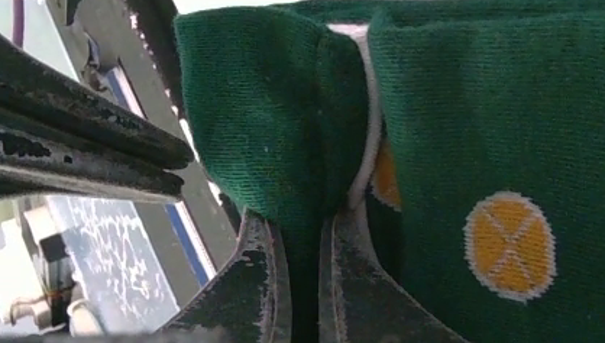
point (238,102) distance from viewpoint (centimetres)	13
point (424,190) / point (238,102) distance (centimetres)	4
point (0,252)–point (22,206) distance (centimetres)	17
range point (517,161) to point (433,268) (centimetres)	3
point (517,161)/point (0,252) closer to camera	point (517,161)
